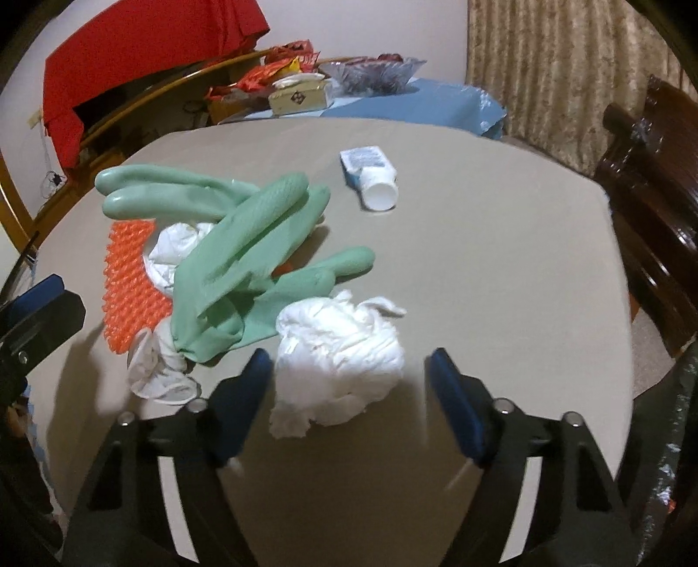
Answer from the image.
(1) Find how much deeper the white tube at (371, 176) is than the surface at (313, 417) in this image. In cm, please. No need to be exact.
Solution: around 10 centimetres
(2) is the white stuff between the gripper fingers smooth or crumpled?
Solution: crumpled up
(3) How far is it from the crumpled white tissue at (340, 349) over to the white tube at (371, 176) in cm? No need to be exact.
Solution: around 15 centimetres
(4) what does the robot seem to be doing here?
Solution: it looks like it's about to pick up the crumpled white wad from the table.
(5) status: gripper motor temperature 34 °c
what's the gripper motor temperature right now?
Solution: the gripper motor is at 34 °c.
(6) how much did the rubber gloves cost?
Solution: can't tell from the photo
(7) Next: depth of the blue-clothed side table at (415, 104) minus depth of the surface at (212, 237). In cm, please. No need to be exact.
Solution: around 31 centimetres
